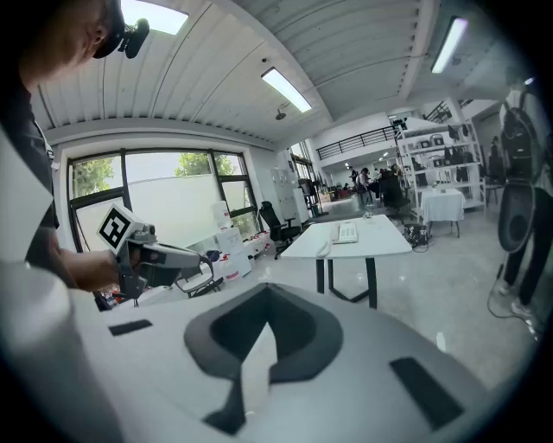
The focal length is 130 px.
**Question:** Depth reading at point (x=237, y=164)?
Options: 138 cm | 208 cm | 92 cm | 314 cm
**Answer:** 314 cm

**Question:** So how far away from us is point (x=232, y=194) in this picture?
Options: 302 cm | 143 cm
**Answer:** 302 cm

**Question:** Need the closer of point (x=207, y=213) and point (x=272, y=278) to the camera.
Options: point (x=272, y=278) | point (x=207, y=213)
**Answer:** point (x=272, y=278)

